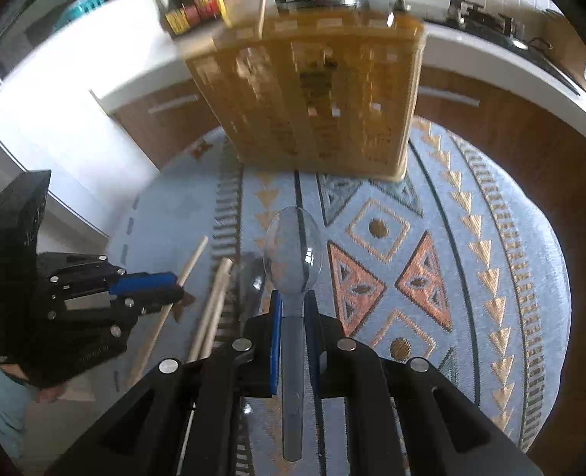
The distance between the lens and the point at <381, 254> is 7.3 inches.
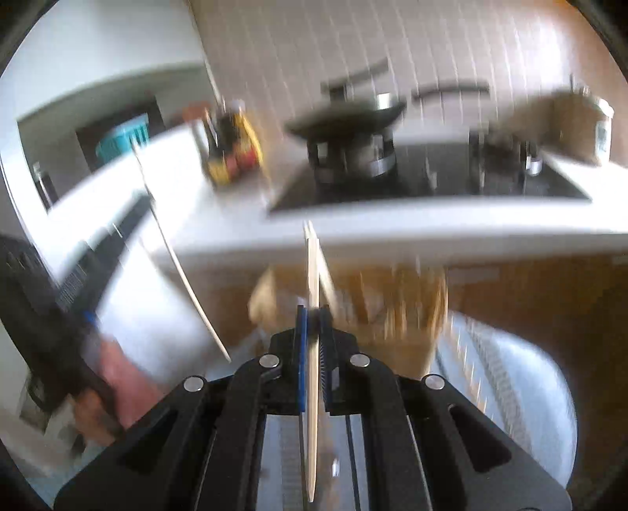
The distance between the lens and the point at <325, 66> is 25.3 inches.
